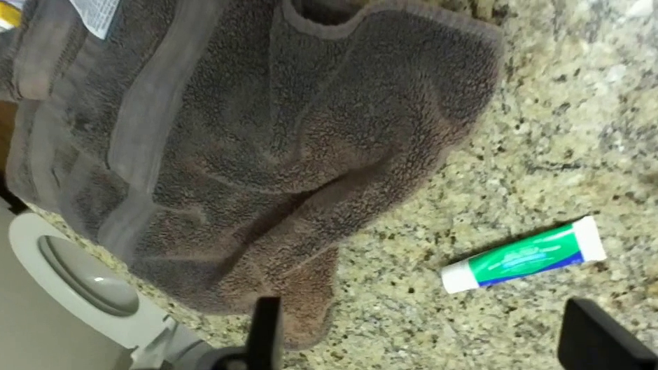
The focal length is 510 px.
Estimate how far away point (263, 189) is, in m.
0.41
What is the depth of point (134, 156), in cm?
39.6
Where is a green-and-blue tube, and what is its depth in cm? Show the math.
Location: (525, 256)
Edge pixels: (443, 285), (599, 236)
Size in pixels = sqrt((599 - 443)^2 + (285 - 236)^2) = 164 px
Physical size ≈ 12.0 cm
Depth = focal length * physical size / size in pixels = 510 * 12.0 / 164 = 37.3 cm
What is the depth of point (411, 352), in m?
0.51
